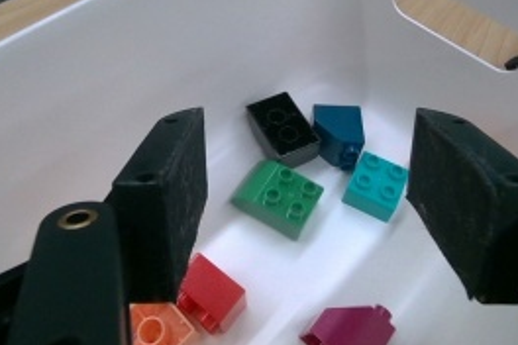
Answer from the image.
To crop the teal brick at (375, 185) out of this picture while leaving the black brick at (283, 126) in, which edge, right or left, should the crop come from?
right
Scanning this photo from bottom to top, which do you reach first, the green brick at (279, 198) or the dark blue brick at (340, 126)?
the green brick
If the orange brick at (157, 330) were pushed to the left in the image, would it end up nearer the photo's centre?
no
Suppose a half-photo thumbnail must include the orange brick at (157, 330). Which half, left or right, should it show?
left
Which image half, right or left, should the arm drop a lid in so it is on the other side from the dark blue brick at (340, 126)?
left
